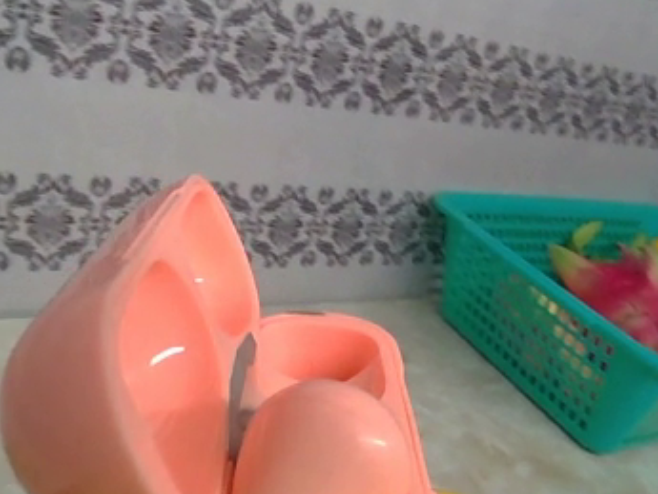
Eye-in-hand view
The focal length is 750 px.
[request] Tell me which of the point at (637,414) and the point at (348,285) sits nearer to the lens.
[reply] The point at (637,414).
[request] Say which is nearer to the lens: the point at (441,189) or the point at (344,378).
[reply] The point at (344,378).
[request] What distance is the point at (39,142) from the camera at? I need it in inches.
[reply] 18.0 inches.
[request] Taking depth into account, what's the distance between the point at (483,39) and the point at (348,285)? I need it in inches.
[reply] 9.0 inches.
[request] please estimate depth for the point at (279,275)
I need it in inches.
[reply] 23.9 inches.
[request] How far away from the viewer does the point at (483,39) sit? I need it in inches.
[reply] 23.6 inches.
